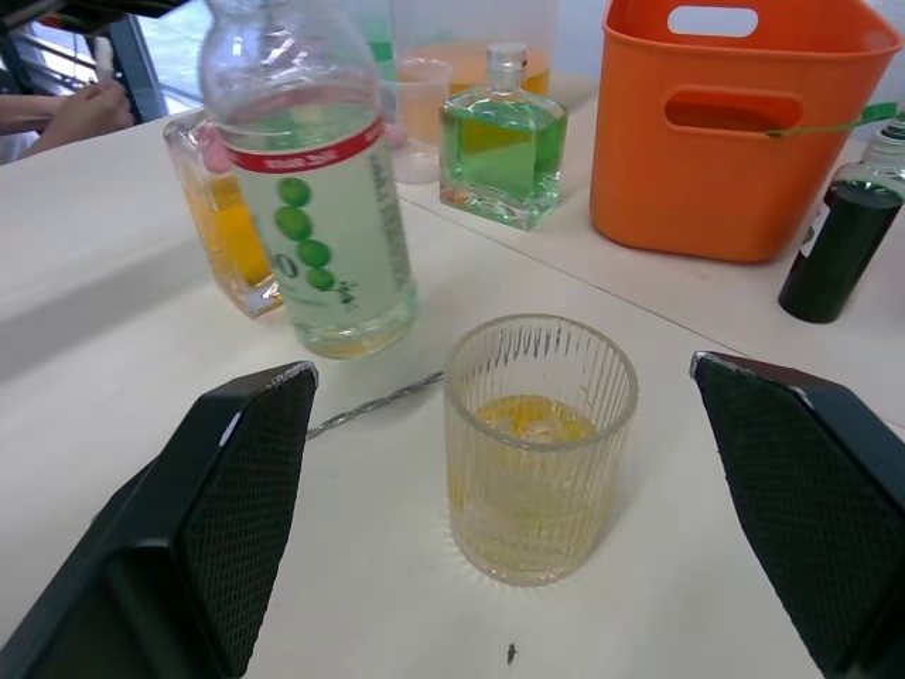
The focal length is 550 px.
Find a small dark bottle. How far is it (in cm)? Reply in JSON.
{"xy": [866, 197], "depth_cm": 30.2}
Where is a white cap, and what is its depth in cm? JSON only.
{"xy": [506, 57], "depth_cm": 39.8}
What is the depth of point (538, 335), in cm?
22.1
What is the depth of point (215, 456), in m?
0.063
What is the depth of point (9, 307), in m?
0.375
